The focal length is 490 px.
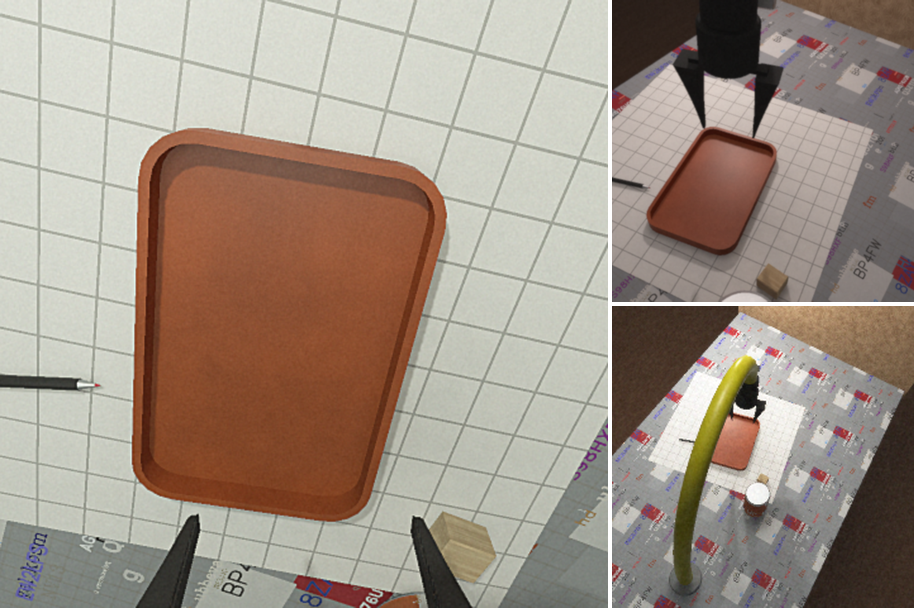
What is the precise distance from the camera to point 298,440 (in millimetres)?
285

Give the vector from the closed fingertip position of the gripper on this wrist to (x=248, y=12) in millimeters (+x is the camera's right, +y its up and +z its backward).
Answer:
(-24, 186, -55)

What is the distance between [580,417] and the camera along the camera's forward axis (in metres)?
0.27

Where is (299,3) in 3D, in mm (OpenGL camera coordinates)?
(-2, 123, -201)

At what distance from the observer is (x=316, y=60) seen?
209 mm

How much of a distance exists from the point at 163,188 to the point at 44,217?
2.48 inches

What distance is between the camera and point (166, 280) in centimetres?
24.8

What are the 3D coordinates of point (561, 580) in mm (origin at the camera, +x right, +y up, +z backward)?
(172, -185, -327)

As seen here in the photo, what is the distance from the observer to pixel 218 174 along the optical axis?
226 millimetres

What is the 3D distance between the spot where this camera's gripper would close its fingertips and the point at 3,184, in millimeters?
208

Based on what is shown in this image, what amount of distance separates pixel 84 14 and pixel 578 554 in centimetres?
40.5

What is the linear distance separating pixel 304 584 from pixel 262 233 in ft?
0.82

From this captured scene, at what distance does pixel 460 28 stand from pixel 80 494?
330 mm

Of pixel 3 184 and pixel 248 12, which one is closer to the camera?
pixel 248 12

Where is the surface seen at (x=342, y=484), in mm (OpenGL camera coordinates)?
(23, -109, -297)

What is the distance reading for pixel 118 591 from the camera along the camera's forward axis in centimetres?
34.8

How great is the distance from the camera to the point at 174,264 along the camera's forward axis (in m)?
0.24

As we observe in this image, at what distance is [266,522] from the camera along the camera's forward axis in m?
0.32

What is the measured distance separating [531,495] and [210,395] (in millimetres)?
203

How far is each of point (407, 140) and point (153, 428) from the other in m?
0.21

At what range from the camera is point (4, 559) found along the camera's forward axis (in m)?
0.34
